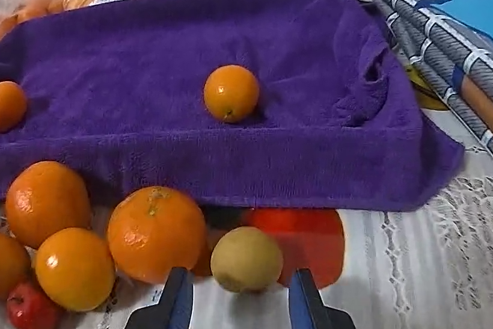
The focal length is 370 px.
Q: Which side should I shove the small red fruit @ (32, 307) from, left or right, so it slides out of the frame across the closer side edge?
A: right
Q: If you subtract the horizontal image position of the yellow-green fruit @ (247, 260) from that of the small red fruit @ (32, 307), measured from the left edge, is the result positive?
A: no
